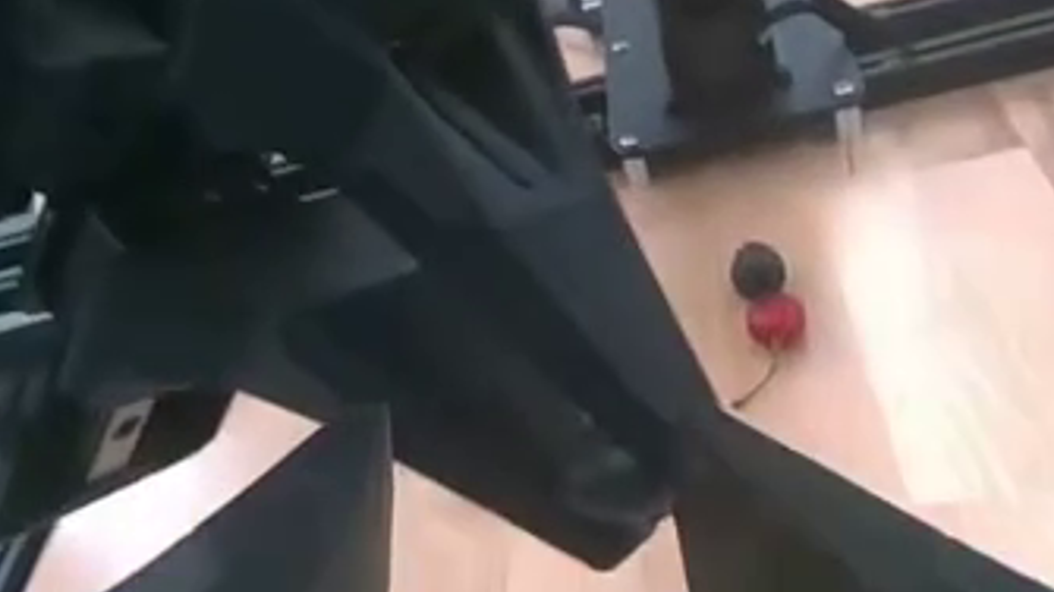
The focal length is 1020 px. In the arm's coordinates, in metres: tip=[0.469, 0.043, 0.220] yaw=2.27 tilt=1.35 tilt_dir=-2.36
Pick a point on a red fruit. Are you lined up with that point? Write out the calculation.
Red fruit: pixel (775, 316)
Where the gripper would land, going straight down: below the picture
Error right in the picture ≈ 0.065 m
Error up in the picture ≈ 0.264 m
Picture right, in the arm's axes = (cos(yaw), sin(yaw)) = (cos(2.27), sin(2.27)) = (-0.644, 0.765)
Picture up, in the arm's axes = (-sin(yaw), cos(yaw)) = (-0.765, -0.644)
Move = error right × picture right + error up × picture up = 0.065 × (-0.644, 0.765) + 0.264 × (-0.765, -0.644) = (-0.244, -0.120) m
Goal = tip + move = (0.469, 0.043) + (-0.244, -0.120) = (0.225, -0.077) m
Distance to move = √((-0.244)² + (-0.120)²) = 0.272 m
Lined up (within 0.02 m)? 0.272 ≥ 0.02, so no
